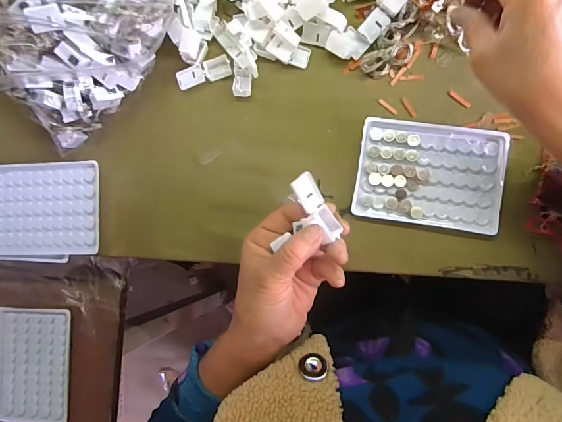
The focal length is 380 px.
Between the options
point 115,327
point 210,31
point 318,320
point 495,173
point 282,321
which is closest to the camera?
point 282,321

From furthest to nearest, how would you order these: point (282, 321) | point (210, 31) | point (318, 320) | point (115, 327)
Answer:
point (318, 320) → point (115, 327) → point (210, 31) → point (282, 321)

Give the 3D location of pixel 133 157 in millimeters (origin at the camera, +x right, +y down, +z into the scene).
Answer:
(-154, -55, 396)

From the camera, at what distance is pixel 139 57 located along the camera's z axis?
35.4cm

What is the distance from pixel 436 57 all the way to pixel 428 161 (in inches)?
4.03

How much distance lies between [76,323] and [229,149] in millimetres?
268

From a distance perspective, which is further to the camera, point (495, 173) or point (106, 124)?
point (106, 124)

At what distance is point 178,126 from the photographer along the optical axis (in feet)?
1.292

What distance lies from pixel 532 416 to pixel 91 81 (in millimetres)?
451

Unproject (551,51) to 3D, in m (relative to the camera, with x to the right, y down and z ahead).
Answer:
(0.170, -0.100, 0.244)

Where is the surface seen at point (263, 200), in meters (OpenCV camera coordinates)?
(-0.017, -0.011, 0.381)

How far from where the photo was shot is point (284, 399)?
0.288m

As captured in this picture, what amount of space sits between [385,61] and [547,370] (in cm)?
37.9

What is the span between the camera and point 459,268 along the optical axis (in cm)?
35.2

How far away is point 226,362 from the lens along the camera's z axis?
1.062ft

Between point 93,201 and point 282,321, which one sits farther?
point 93,201

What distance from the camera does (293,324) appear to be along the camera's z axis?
0.321 meters

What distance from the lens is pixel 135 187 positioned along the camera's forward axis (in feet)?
1.296

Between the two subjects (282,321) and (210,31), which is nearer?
(282,321)

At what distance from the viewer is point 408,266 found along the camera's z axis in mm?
359

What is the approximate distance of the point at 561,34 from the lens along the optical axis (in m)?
0.243

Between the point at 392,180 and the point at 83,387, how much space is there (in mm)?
404

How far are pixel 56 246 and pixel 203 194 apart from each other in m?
0.159
